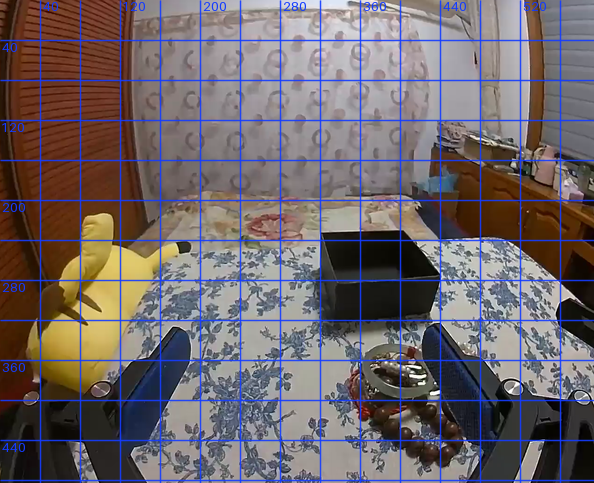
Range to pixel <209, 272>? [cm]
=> ~42.6 cm
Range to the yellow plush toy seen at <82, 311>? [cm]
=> ~44.4 cm
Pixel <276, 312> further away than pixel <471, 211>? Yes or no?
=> No
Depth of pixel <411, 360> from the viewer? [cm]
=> ~24.5 cm
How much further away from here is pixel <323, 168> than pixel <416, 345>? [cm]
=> ~193.1 cm
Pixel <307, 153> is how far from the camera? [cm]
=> ~215.6 cm
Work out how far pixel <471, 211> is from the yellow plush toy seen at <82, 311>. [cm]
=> ~210.4 cm
